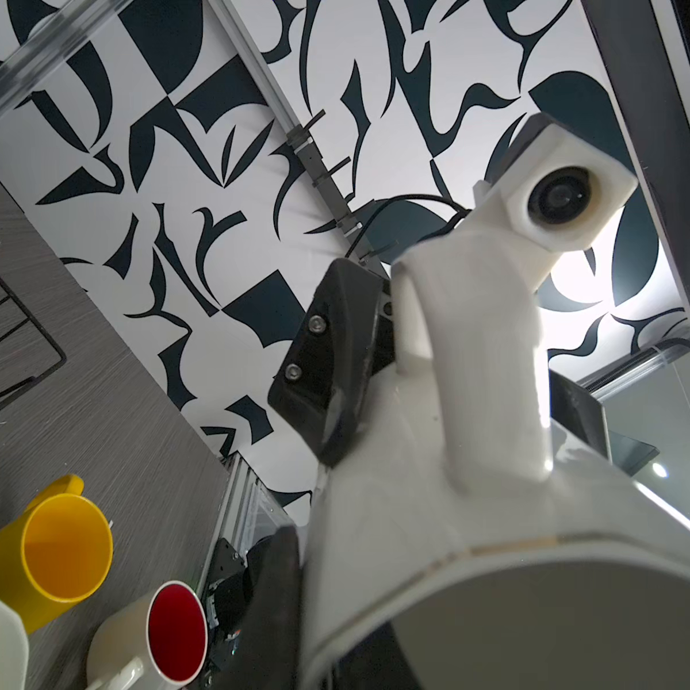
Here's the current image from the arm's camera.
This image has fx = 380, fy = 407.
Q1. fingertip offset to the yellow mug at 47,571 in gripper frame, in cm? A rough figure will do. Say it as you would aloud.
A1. left: twenty-four centimetres, down: twenty-six centimetres, forward: sixteen centimetres

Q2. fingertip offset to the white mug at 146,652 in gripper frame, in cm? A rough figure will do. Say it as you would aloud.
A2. left: fifteen centimetres, down: thirty-one centimetres, forward: thirteen centimetres

